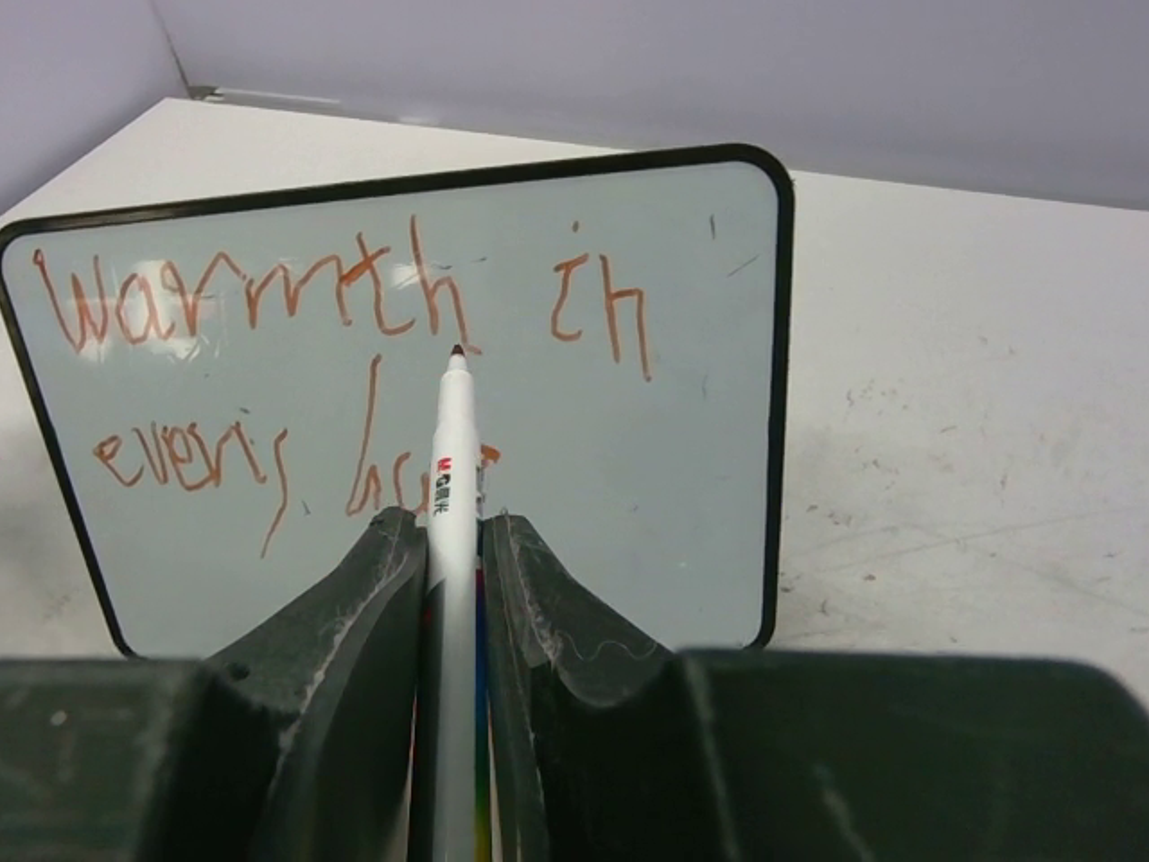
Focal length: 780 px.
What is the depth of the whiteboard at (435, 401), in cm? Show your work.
Physical size ≈ 29.6 cm
Edge pixels: (36, 412), (783, 393)
Apparent size = sqrt((783 - 36)^2 + (412 - 393)^2) = 747 px
Depth = focal length * physical size / apparent size = 780 * 29.6 / 747 = 30.9 cm
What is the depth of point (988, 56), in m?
0.550
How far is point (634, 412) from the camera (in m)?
0.290
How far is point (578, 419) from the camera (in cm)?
29.4
